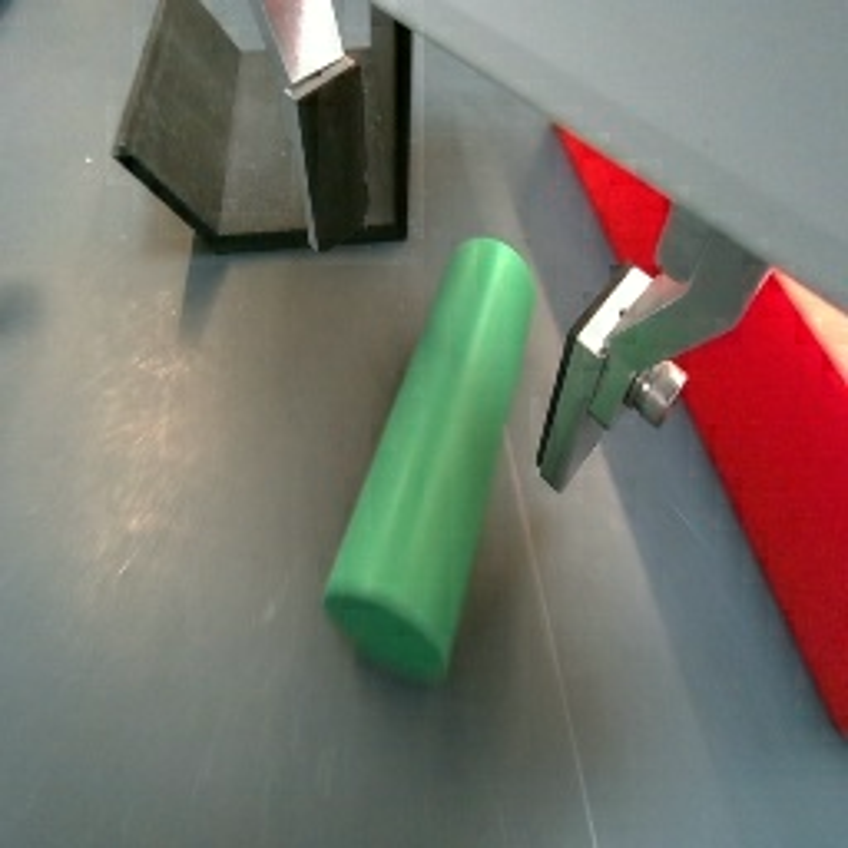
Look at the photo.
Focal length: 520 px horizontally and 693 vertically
the smooth green cylindrical peg width, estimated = 31mm.
